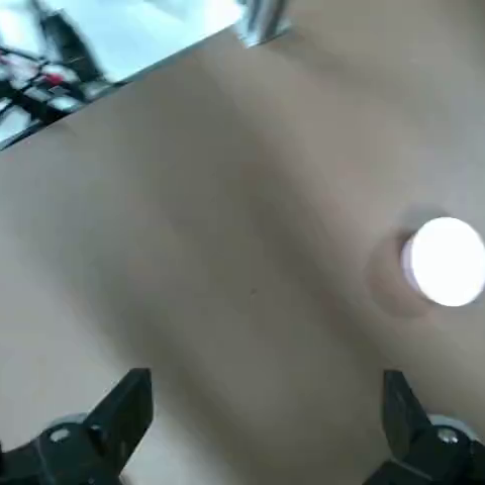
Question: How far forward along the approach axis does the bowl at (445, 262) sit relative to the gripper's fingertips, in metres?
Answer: About 0.37 metres.

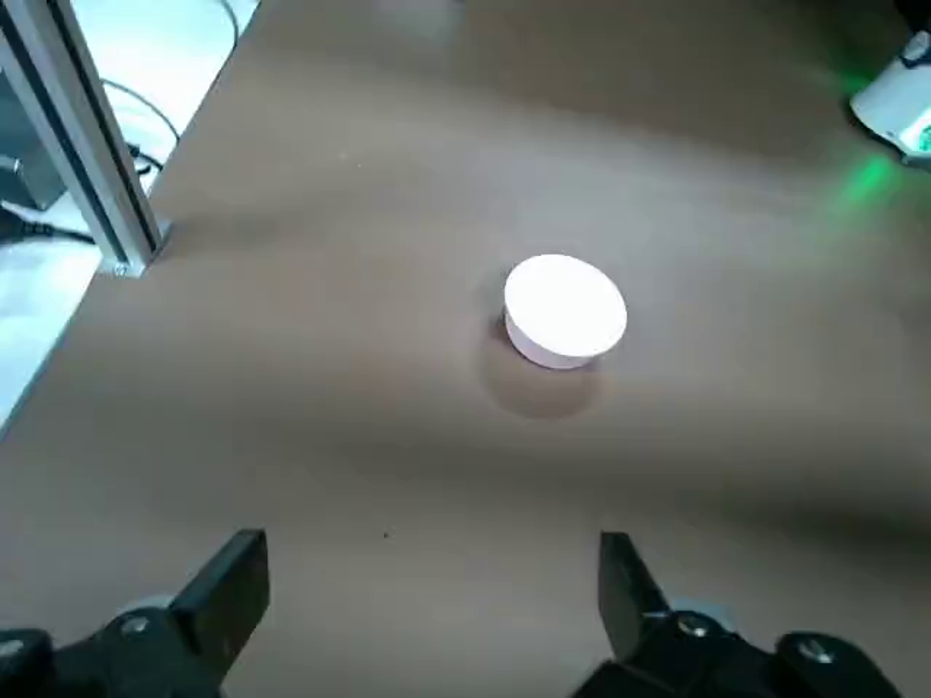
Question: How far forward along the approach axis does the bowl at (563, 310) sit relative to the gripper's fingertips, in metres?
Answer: About 0.39 metres.

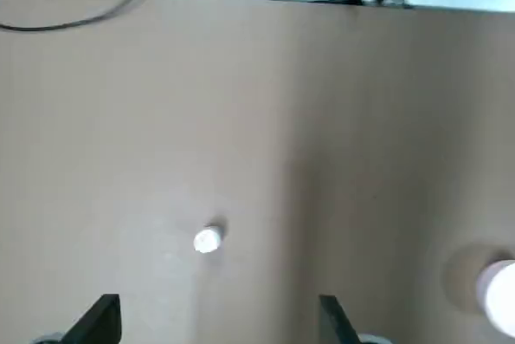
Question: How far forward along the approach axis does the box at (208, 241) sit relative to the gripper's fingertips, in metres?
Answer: About 0.34 metres.

